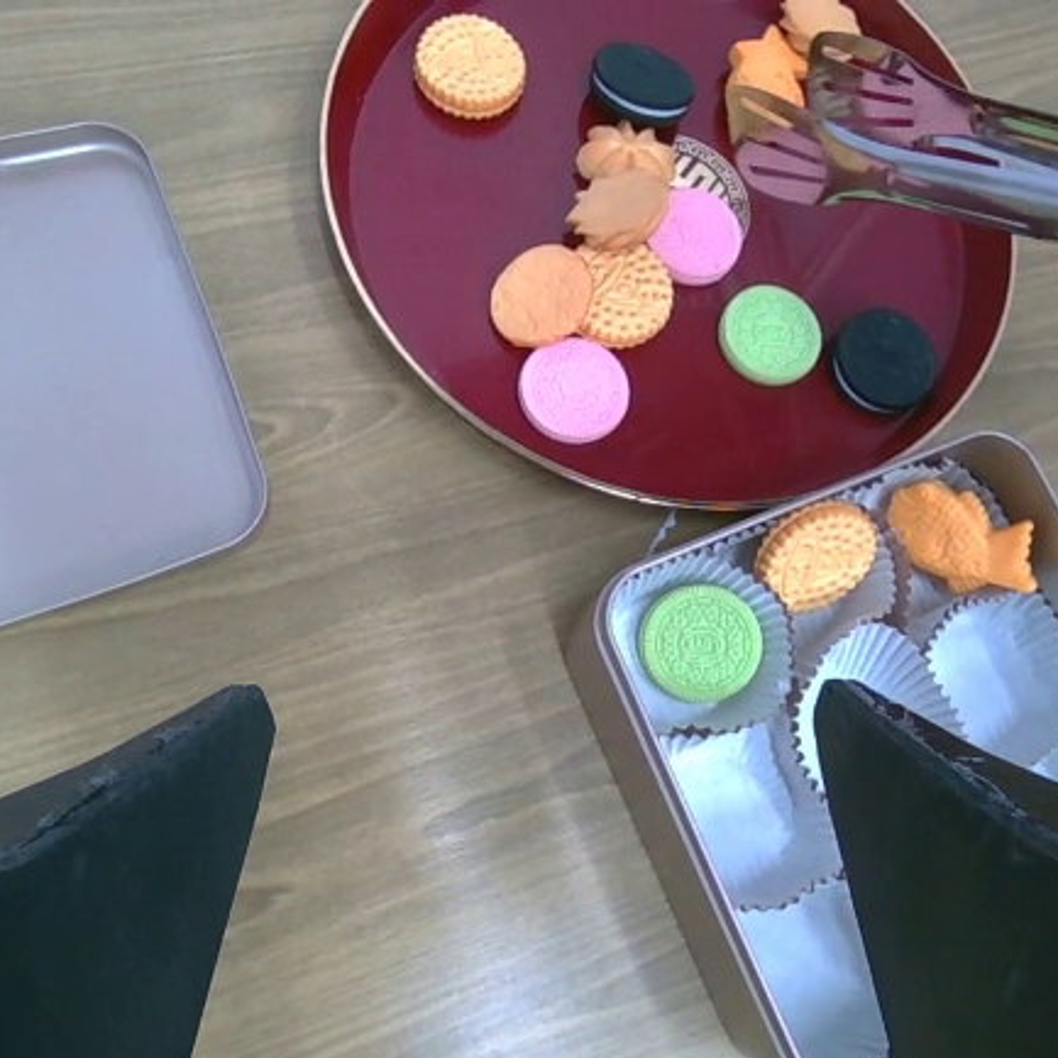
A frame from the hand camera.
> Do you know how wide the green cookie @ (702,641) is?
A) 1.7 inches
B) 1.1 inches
A) 1.7 inches
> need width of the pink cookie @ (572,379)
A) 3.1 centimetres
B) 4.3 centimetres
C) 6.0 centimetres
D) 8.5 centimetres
B) 4.3 centimetres
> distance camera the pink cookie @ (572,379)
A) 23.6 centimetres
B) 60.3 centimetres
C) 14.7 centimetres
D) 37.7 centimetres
D) 37.7 centimetres
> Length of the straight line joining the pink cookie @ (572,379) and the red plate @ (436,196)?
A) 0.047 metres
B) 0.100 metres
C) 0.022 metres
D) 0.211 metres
B) 0.100 metres
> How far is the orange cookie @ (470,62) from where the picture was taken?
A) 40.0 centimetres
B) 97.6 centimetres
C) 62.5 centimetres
A) 40.0 centimetres
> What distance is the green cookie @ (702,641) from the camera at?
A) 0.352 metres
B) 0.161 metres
A) 0.352 metres
